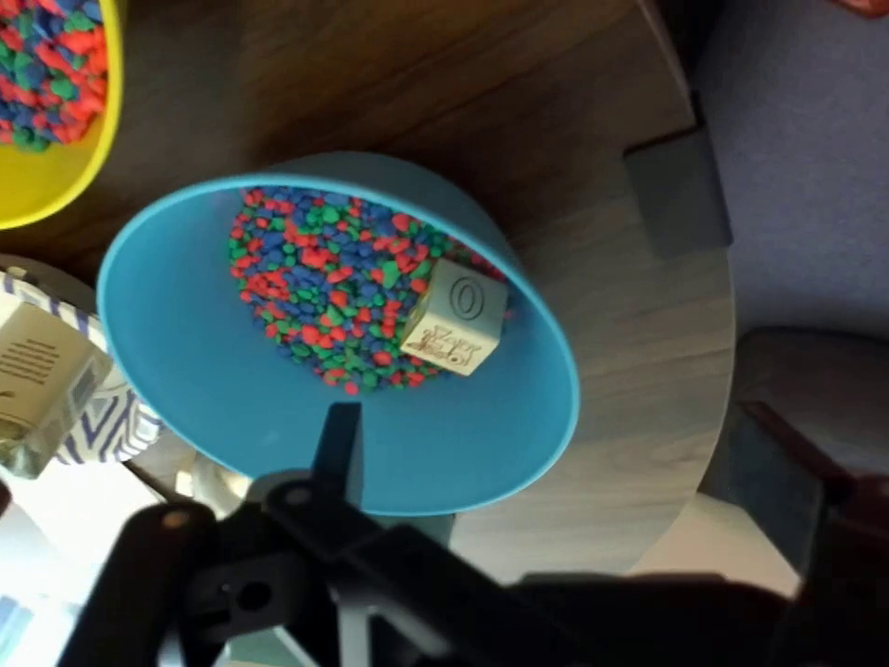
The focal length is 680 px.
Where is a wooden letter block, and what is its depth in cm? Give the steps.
Position in the image: (457, 319)
Endpoints: (438, 367), (479, 271)
Size in pixels = √((479 - 438)² + (367 - 271)²) = 104 px
Actual size ≈ 4.0 cm
Distance from the camera = focal length × actual size / size in pixels = 680 × 4.0 / 104 = 26.2 cm
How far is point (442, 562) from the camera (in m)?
0.090
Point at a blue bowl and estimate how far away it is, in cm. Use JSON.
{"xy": [181, 306], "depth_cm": 27.4}
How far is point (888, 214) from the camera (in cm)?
91.1
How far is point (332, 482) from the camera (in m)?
0.123
